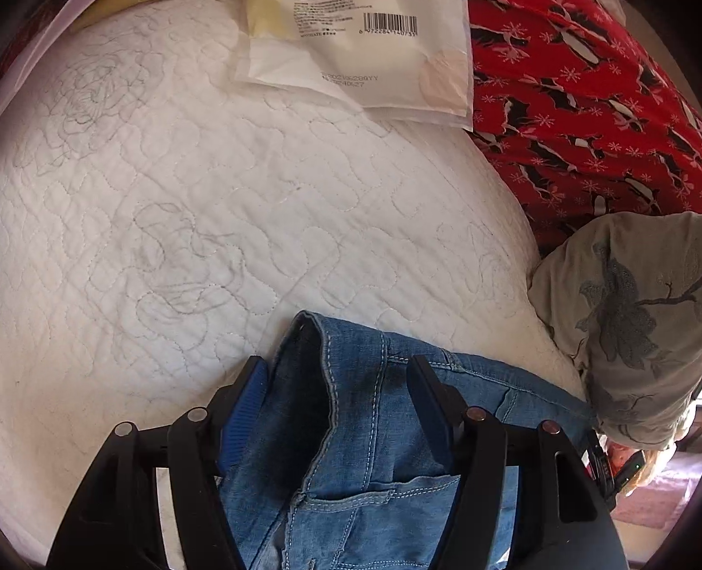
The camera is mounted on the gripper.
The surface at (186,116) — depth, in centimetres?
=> Depth: 10.2 cm.
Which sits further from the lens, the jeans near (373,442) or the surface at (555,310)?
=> The surface at (555,310) is further away.
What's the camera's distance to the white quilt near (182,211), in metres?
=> Looks like 0.102 m.
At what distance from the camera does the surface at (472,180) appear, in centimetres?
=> About 18.8 cm.
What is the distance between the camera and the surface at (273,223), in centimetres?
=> 11.9 cm from the camera.
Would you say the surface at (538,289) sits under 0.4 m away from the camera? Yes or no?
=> yes
